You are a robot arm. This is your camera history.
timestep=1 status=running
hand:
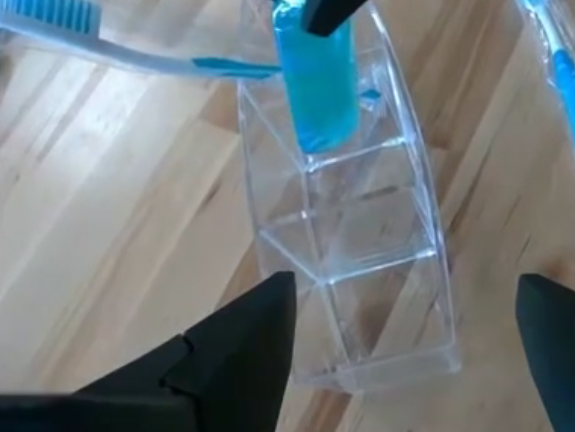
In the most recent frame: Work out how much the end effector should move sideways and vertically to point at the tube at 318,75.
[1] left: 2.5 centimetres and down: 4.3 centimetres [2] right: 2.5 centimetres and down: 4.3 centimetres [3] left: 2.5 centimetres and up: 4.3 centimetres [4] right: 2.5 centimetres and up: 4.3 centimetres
3
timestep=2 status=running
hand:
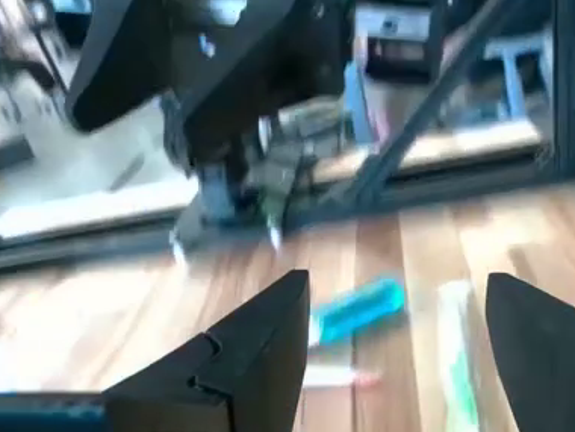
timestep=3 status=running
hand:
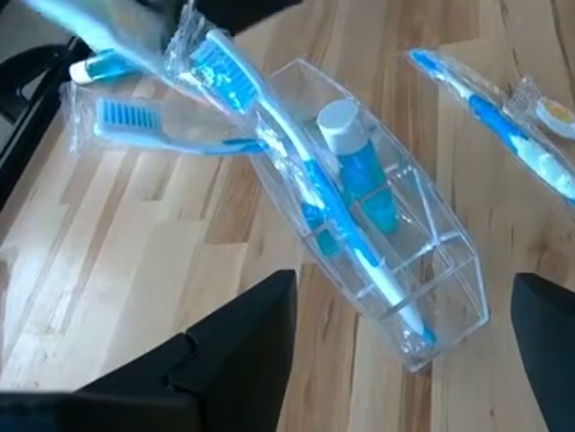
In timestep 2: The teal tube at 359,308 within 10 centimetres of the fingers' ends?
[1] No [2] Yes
1
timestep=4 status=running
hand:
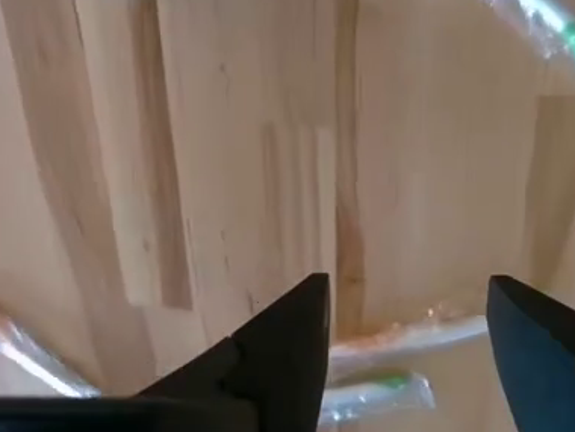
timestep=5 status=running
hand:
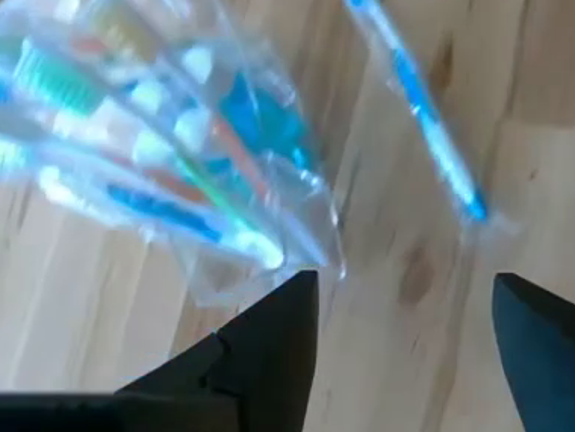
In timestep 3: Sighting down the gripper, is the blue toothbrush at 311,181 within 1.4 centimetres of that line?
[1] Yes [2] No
2
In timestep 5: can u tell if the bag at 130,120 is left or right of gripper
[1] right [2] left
2
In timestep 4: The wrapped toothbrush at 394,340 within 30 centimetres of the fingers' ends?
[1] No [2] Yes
2
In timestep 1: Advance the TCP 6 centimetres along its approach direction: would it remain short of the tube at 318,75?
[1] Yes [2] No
1
